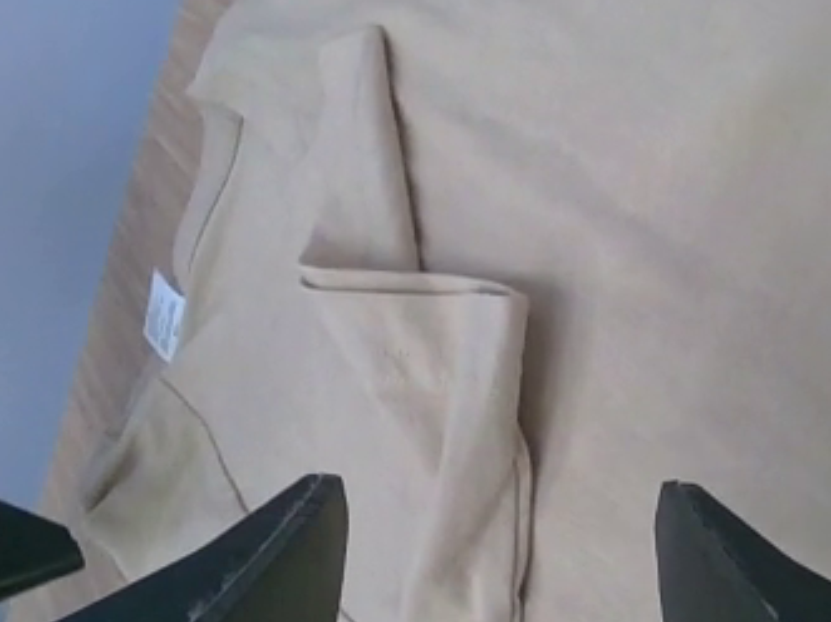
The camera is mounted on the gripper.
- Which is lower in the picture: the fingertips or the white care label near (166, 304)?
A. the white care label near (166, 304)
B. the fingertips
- B
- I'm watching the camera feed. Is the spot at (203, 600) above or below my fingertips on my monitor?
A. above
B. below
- B
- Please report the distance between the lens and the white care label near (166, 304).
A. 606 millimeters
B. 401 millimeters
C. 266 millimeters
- B
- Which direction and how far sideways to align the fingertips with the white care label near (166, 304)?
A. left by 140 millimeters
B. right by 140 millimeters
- A
